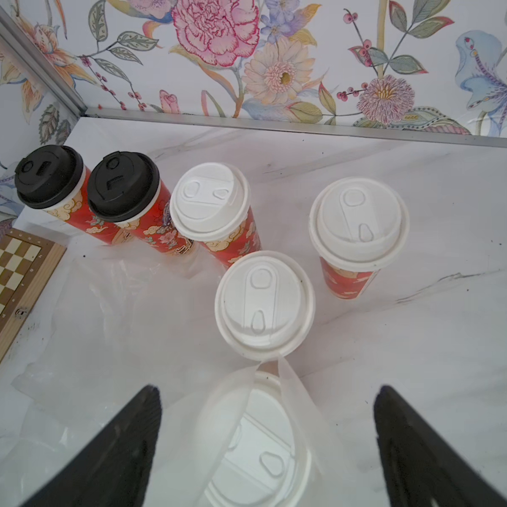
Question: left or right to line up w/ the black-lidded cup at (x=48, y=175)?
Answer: left

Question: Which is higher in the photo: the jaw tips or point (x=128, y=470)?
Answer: the jaw tips

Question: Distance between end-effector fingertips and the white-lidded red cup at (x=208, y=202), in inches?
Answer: 8.7

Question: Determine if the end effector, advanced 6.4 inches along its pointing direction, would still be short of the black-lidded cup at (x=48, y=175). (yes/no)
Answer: yes

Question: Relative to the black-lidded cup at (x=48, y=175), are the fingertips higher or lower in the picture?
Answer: lower

